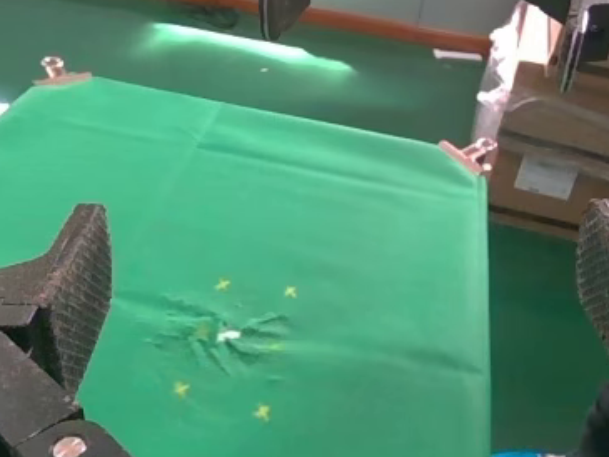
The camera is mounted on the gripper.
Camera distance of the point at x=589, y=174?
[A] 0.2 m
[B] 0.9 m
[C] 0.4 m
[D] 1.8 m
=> [D] 1.8 m
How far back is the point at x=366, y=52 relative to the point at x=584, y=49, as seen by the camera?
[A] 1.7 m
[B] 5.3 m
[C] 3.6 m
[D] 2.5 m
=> [D] 2.5 m
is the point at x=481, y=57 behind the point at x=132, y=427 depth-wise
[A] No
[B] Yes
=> [B] Yes
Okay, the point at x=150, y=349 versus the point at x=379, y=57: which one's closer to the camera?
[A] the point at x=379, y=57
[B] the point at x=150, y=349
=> [B] the point at x=150, y=349
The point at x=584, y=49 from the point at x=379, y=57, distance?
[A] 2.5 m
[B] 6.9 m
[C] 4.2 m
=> [A] 2.5 m
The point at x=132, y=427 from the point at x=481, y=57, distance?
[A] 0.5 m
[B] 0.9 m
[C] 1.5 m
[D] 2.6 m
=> [D] 2.6 m
